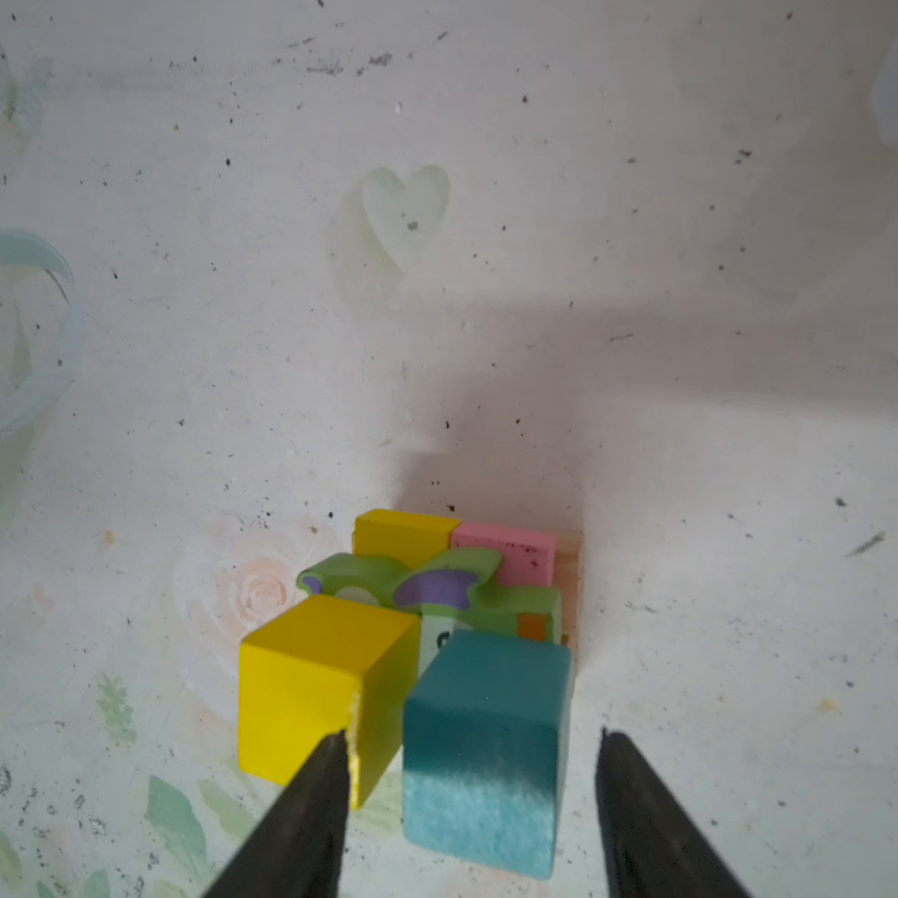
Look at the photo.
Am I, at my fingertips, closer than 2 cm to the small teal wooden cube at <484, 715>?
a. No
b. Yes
b. Yes

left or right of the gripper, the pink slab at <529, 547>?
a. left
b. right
b. right

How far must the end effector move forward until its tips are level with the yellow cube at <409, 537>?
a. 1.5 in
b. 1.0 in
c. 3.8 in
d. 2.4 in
d. 2.4 in

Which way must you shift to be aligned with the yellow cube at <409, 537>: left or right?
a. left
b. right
a. left

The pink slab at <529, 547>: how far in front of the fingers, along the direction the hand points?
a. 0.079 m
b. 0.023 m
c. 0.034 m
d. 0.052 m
d. 0.052 m

